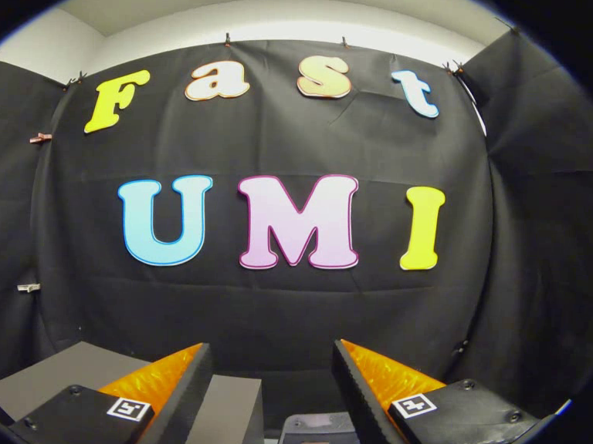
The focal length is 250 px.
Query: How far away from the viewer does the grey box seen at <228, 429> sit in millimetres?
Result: Around 186 mm
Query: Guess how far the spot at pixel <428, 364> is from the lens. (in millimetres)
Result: Around 773 mm
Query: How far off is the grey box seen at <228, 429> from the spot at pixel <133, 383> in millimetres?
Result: Around 225 mm
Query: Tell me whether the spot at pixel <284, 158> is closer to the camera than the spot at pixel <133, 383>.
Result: No
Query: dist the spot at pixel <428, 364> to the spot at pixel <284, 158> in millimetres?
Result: Around 1056 mm
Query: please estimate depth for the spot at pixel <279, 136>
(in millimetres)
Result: Around 771 mm
